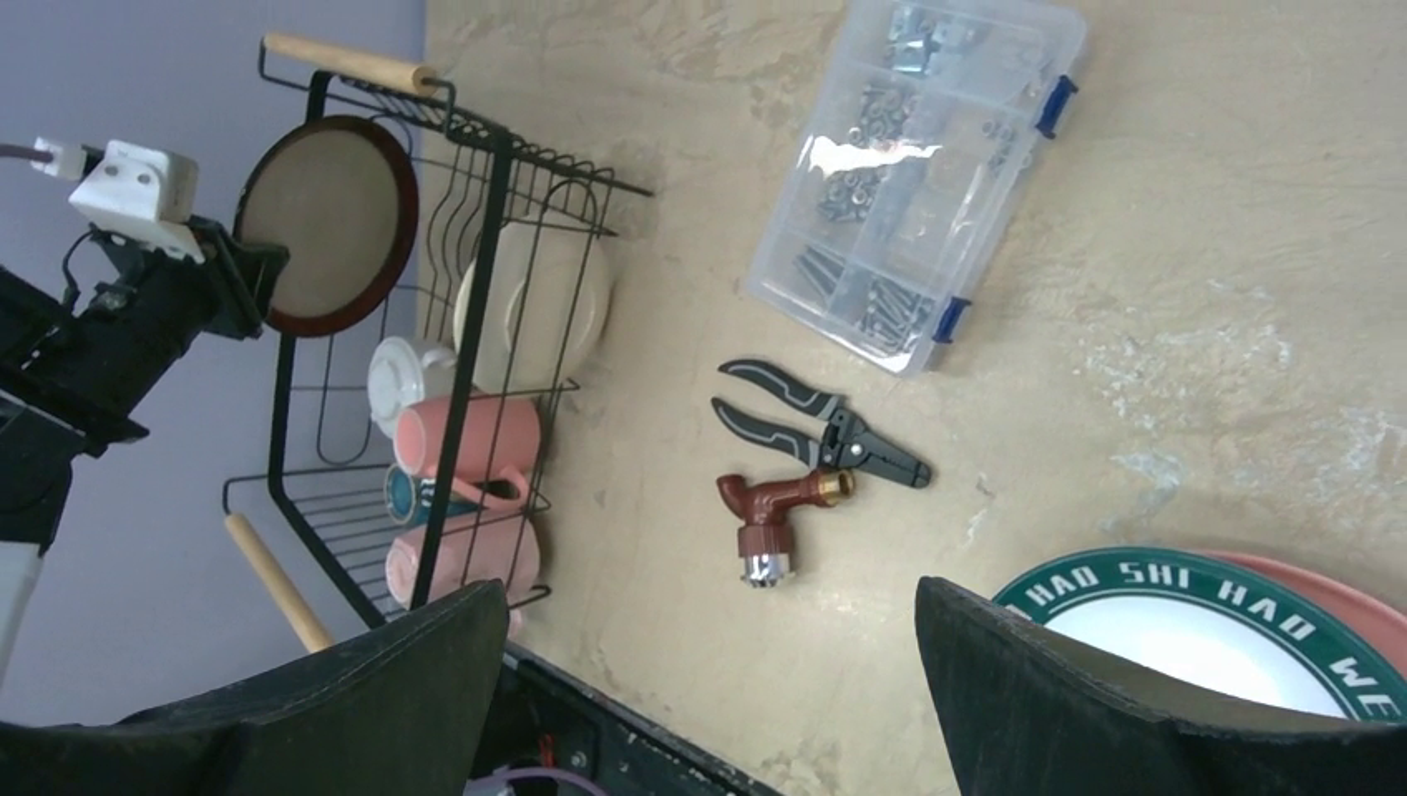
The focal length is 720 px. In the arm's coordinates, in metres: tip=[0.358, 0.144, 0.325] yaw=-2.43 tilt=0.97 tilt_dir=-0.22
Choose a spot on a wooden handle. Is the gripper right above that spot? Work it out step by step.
Wooden handle: pixel (394, 73)
Going straight down, the gripper lands at: (1087, 466)
Gap right in the image ≈ -0.352 m
Gap up in the image ≈ 0.243 m
Image right, in the arm's axes = (cos(yaw), sin(yaw)) = (cos(-2.43), sin(-2.43)) = (-0.757, -0.653)
Image up, in the arm's axes = (-sin(yaw), cos(yaw)) = (0.653, -0.757)
Move = gap right × image right + gap up × image up = -0.352 × (-0.757, -0.653) + 0.243 × (0.653, -0.757) = (0.425, 0.046) m
New position = tip + move = (0.358, 0.144) + (0.425, 0.046) = (0.783, 0.190) m
Length of the move = √(0.425² + 0.046²) = 0.427 m
Lined up (within 0.02 m)? 0.427 ≥ 0.02, so no
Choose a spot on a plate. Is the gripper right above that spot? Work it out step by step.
Plate: pixel (1170, 609)
Going straight down, the gripper lands at: (1087, 466)
Gap right in the image ≈ 0.044 m
Gap up in the image ≈ -0.063 m
Image right, in the arm's axes = (cos(yaw), sin(yaw)) = (cos(-2.43), sin(-2.43)) = (-0.757, -0.653)
Image up, in the arm's axes = (-sin(yaw), cos(yaw)) = (0.653, -0.757)
Move = gap right × image right + gap up × image up = 0.044 × (-0.757, -0.653) + (-0.063) × (0.653, -0.757) = (-0.074, 0.019) m
New position = tip + move = (0.358, 0.144) + (-0.074, 0.019) = (0.284, 0.163) m
Length of the move = √((-0.074)² + 0.019²) = 0.076 m
Lined up (within 0.02 m)? 0.076 ≥ 0.02, so no
